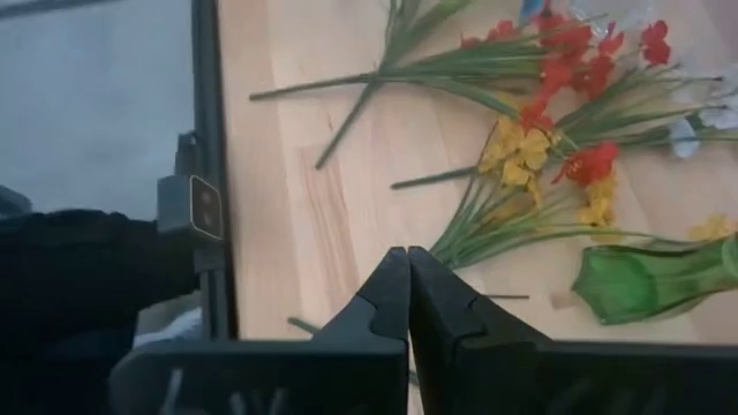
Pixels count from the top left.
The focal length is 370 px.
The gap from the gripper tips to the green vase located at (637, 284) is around 0.242 metres.
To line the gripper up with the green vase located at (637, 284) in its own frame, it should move 0.182 metres right and 0.089 metres down.
